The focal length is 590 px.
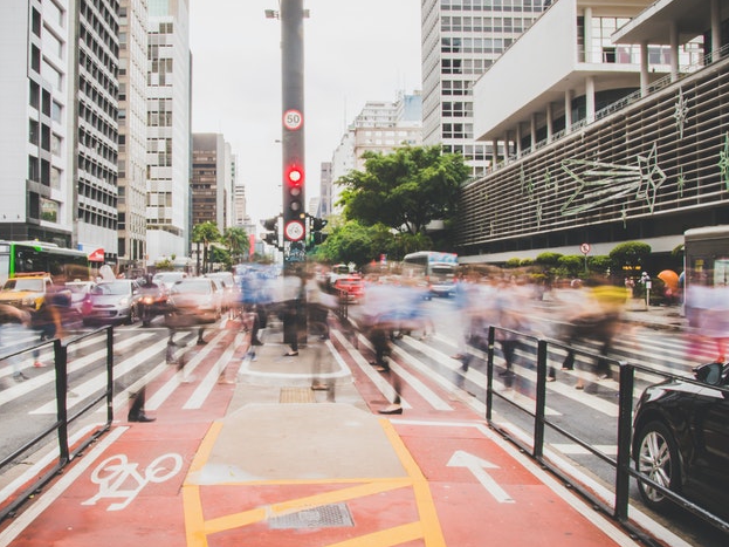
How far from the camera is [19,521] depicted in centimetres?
418

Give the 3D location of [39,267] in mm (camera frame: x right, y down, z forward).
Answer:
(-16303, -298, 28256)

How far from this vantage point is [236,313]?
2350 centimetres

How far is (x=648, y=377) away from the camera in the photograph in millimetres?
4740

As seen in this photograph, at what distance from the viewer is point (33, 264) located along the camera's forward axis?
27635 millimetres

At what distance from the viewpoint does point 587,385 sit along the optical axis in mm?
10110

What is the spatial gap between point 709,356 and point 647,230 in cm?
2368

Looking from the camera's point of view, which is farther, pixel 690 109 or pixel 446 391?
pixel 690 109

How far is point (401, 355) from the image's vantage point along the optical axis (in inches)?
561

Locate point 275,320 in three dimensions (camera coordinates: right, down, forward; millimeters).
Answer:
(-3204, 1675, 20944)

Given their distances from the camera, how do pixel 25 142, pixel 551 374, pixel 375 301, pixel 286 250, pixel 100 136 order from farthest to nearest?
pixel 100 136 > pixel 25 142 > pixel 286 250 > pixel 375 301 > pixel 551 374

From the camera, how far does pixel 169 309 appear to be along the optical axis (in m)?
14.4

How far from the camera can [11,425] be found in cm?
469

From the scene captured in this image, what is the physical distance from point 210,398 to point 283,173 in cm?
659

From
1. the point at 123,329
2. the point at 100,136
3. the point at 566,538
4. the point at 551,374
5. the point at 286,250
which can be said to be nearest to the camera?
the point at 566,538

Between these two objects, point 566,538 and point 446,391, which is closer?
point 566,538

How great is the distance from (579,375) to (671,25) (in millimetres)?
30641

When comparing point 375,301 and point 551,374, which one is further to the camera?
point 375,301

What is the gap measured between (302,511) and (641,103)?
32285 mm

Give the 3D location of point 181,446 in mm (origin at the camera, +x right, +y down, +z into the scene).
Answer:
(-1925, 1825, 6062)

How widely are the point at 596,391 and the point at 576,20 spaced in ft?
128

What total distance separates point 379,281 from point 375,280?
813 millimetres

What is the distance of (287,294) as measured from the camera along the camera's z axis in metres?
13.2
